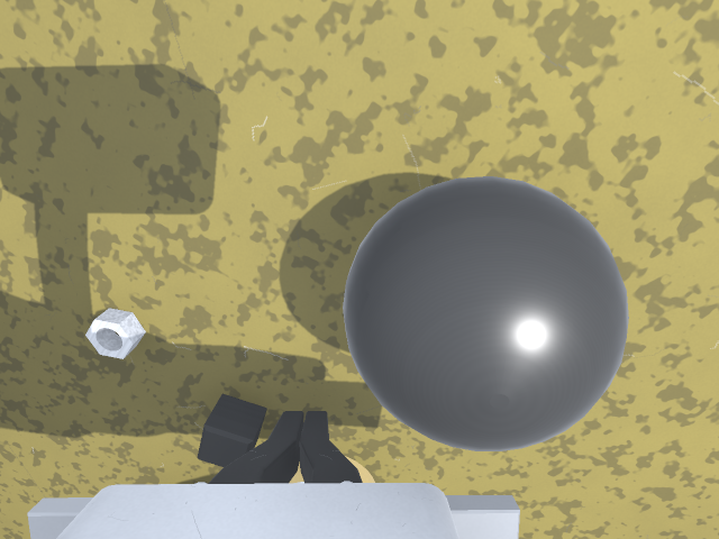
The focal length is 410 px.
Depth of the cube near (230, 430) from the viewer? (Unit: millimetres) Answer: Roughly 154 millimetres.
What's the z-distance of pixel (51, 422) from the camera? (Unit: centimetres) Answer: Depth: 18.9 centimetres.
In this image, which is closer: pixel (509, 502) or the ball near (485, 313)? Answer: The ball near (485, 313) is nearer the lens.
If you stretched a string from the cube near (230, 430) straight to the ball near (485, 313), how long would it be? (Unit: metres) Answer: Close to 0.120 metres.
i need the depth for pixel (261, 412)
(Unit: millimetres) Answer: The depth is 166 millimetres.
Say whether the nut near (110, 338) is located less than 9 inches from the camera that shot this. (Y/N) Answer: Y
